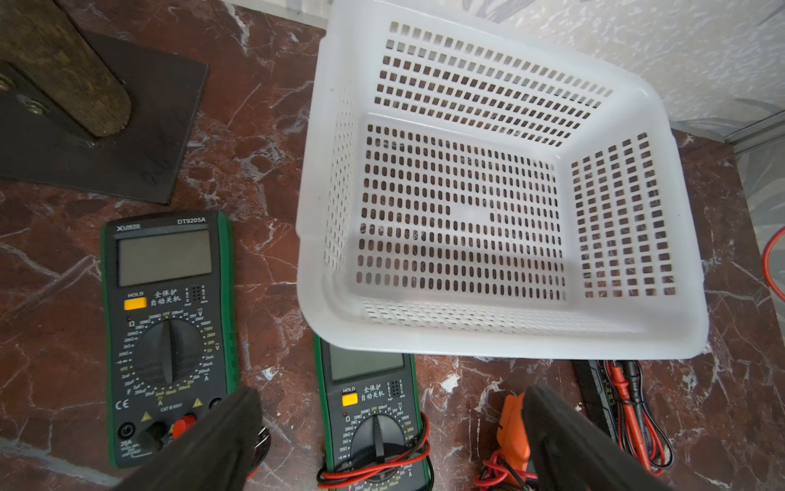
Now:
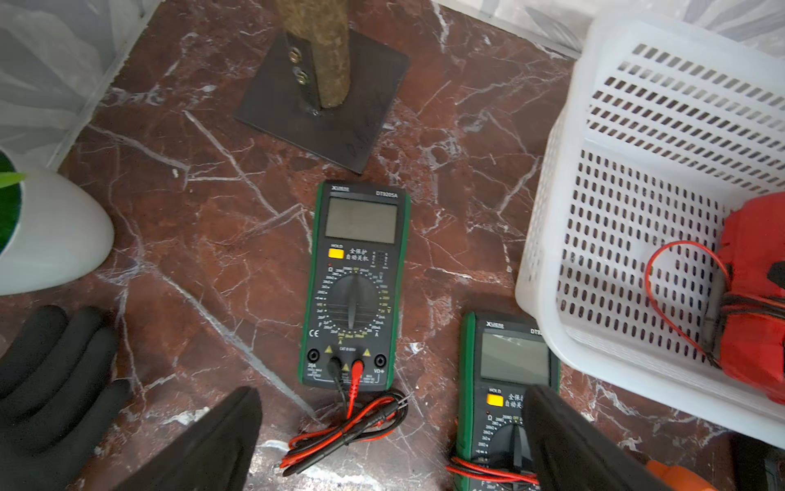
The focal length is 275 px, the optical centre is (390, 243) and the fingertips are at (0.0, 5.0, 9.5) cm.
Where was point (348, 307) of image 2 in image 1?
[161, 361]
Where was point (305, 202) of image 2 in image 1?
[97, 252]
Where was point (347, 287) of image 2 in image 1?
[158, 337]
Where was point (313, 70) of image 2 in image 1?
[46, 96]
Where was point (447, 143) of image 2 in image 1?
[267, 149]
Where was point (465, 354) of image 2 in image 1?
[316, 363]
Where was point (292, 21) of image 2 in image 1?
out of view
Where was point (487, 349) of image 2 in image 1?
[336, 350]
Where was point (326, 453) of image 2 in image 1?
out of view
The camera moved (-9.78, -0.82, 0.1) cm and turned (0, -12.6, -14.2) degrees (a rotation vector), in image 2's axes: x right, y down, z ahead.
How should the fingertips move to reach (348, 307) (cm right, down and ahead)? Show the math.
In image 1: (161, 361)
Lens distortion: small
With the camera's turn undone = (161, 361) rotated by (0, 12.6, 14.2) degrees = (231, 300)
Disparity in x = 231 - 348 = -117 px
Pixels from centre = 231 - 390 = -159 px
Depth = (focal length · move right - pixels from centre · move ahead) / disparity = (275 · (-9.78) - (-159) · 0.1) / (-117) = (-2689.5 - (-15.9)) / (-117) = -2673.6 / (-117) = 22.9 cm
Right of the camera ≈ -3.5 cm
Down from the camera ≈ 5.0 cm
Offset = (right, down, depth) - fingertips = (-3.5, 5.0, 22.9) - (0.0, 5.0, 9.5) = (-3.5, 0.0, 13.4) cm
Between the fingers? no
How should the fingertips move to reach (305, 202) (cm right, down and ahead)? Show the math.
In image 1: (97, 252)
Lens distortion: small
With the camera's turn undone = (97, 252) rotated by (0, 12.6, 14.2) degrees = (208, 197)
Disparity in x = 208 - 305 = -97 px
Pixels from centre = 208 - 390 = -182 px
Depth = (focal length · move right - pixels from centre · move ahead) / disparity = (275 · (-9.78) - (-182) · 0.1) / (-97) = (-2689.5 - (-18.2)) / (-97) = -2671.3 / (-97) = 27.5 cm
Right of the camera ≈ -8.5 cm
Down from the camera ≈ -3.8 cm
Offset = (right, down, depth) - fingertips = (-8.5, -3.8, 27.5) - (0.0, 5.0, 9.5) = (-8.5, -8.8, 18.0) cm
Between the fingers? no
